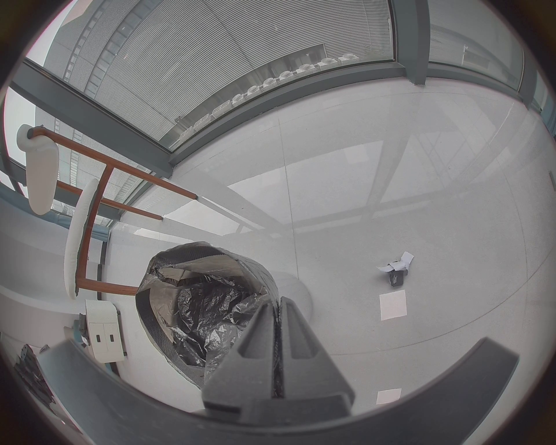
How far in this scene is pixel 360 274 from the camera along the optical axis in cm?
31.0

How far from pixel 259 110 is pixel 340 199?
1.747ft

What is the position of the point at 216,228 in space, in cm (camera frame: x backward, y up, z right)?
(-49.8, -1.5, -20.9)

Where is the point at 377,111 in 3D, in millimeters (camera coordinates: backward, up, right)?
(-366, 369, 333)

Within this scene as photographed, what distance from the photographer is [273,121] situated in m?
0.520

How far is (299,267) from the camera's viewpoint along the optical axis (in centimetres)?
36.5

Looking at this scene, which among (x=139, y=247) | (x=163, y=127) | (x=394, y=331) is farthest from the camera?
(x=139, y=247)

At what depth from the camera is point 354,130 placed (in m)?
0.384

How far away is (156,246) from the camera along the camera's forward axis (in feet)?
2.166

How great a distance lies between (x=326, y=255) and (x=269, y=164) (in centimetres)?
32.8

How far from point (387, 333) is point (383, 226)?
0.838ft

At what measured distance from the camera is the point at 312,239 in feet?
1.203

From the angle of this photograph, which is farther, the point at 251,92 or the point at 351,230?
the point at 251,92

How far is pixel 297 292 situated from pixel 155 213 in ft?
2.898

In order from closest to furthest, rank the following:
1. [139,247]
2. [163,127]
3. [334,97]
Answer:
[334,97], [163,127], [139,247]

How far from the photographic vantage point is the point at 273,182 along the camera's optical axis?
446 mm

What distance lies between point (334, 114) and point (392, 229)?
408mm

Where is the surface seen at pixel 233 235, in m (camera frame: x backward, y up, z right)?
(-0.462, -0.035, -0.137)

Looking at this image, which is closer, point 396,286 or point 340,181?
point 396,286

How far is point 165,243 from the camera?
24.58 inches

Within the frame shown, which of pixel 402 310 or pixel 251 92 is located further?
pixel 251 92

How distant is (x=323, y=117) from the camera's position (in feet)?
1.435

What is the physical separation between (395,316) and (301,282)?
0.243 metres
